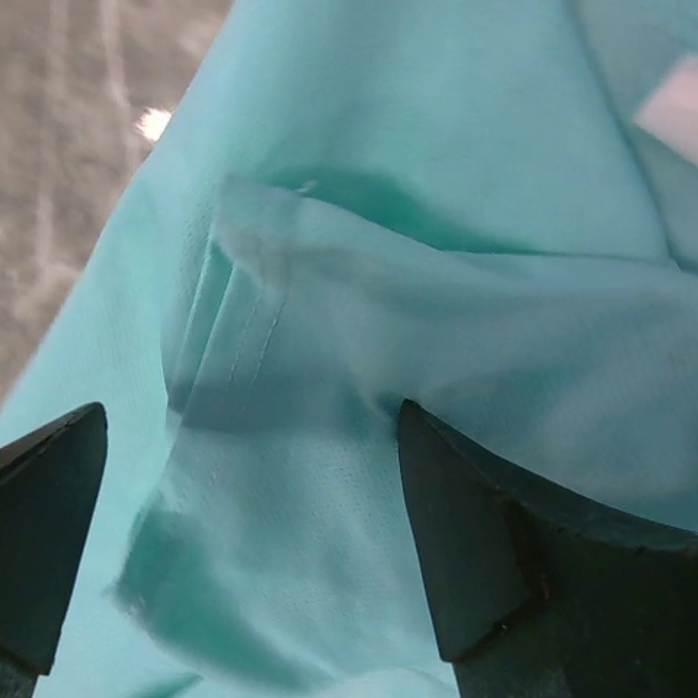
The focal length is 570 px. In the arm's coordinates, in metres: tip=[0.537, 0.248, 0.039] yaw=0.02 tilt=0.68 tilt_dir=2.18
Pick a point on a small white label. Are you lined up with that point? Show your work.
Small white label: at (684, 115)
Where the gripper would land if lowered vertically: (249, 417)
Gap right in the picture ≈ 0.085 m
Gap up in the picture ≈ 0.072 m
Picture right, in the arm's axes = (cos(yaw), sin(yaw)) = (cos(0.02), sin(0.02)) = (1.000, 0.020)
Picture up, in the arm's axes = (-sin(yaw), cos(yaw)) = (-0.020, 1.000)
Move = gap right × picture right + gap up × picture up = 0.085 × (1.000, 0.020) + 0.072 × (-0.020, 1.000) = (0.084, 0.074) m
Target = tip + move = (0.537, 0.248) + (0.084, 0.074) = (0.621, 0.322) m
Length of the move = √(0.084² + 0.074²) = 0.112 m
Lined up (within 0.02 m)? 0.112 ≥ 0.02, so no
